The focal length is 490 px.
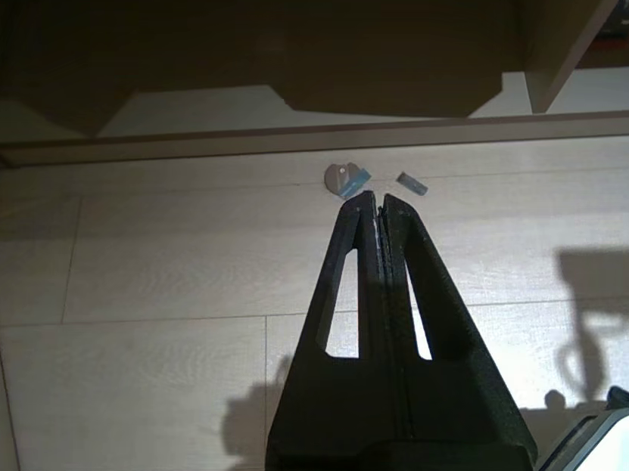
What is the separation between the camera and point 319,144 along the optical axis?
751 mm

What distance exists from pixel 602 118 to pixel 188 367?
2.253 feet

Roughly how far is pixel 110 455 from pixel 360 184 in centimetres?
51.0

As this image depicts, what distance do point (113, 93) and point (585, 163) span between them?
2.362 feet

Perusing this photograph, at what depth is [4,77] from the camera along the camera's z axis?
2.494 feet

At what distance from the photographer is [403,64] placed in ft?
2.358

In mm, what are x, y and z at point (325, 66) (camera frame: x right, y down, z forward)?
(16, -250, 728)

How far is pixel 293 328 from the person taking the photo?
693 mm

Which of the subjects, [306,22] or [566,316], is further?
[306,22]

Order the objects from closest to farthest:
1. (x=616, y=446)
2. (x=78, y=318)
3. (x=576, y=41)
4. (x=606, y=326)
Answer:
(x=616, y=446), (x=576, y=41), (x=606, y=326), (x=78, y=318)

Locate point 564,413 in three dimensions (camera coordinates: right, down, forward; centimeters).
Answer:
(32.6, 23.3, 62.8)

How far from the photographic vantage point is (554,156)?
0.743 m

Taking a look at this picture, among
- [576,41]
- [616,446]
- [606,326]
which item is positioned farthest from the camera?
[606,326]

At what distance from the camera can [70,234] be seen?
756 mm

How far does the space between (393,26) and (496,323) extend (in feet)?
1.521

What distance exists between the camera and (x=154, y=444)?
655mm

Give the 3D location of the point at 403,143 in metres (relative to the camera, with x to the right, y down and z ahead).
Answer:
(0.138, -0.142, 0.753)

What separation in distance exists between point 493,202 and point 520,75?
18.8 centimetres

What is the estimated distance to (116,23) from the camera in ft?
2.549

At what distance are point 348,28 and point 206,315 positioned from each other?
1.560 ft

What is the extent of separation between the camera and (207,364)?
681 millimetres

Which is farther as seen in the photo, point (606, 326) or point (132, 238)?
point (132, 238)
